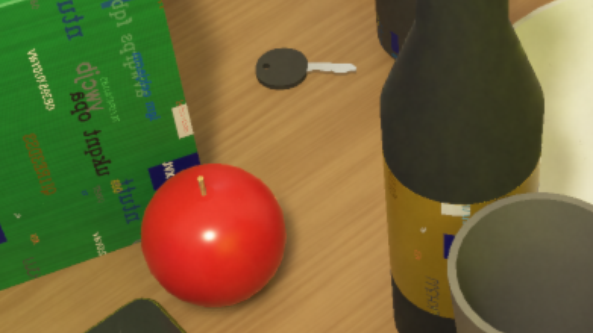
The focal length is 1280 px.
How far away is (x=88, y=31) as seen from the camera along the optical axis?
1.667 feet

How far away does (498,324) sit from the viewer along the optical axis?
0.51 metres

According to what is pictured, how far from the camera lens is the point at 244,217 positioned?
0.55 metres

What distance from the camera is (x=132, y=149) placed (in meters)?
0.56

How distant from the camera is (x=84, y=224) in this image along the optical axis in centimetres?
58.8

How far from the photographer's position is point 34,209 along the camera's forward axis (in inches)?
22.42
